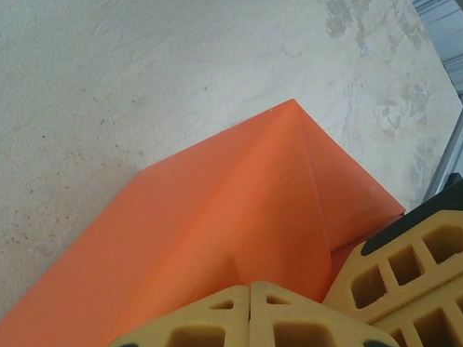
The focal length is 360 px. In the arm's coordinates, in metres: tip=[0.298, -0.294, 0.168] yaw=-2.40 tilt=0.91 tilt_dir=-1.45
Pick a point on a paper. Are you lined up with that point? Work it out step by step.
Paper: at (223, 216)
Where the gripper would land if lowered straight down: (92, 274)
Error right in the picture ≈ -0.004 m
Error up in the picture ≈ 0.022 m
Picture right, in the arm's axes = (cos(yaw), sin(yaw)) = (cos(-2.40), sin(-2.40)) = (-0.737, -0.675)
Picture up, in the arm's axes = (-sin(yaw), cos(yaw)) = (0.675, -0.737)
Move = error right × picture right + error up × picture up = -0.004 × (-0.737, -0.675) + 0.022 × (0.675, -0.737) = (0.018, -0.014) m
Target = tip + move = (0.298, -0.294) + (0.018, -0.014) = (0.316, -0.308) m
Distance to move = √(0.018² + (-0.014)²) = 0.023 m
Lined up (within 0.02 m)? 0.023 ≥ 0.02, so no
